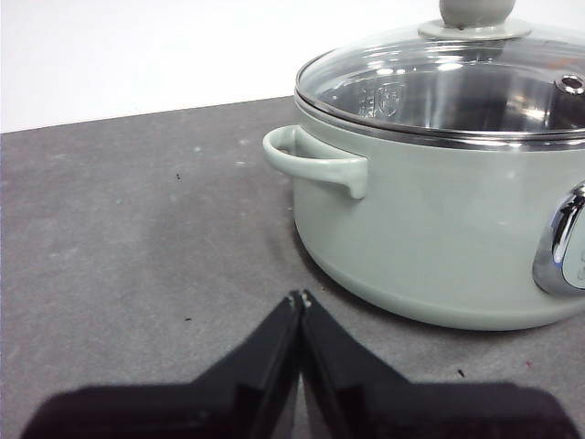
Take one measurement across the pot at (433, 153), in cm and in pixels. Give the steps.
True size: about 19.4 cm
Edge pixels: (424, 24), (424, 321)
Apparent size = 321 - 24 = 297 px
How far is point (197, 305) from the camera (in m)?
0.31
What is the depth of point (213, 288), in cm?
32.6
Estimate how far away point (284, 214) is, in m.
0.41
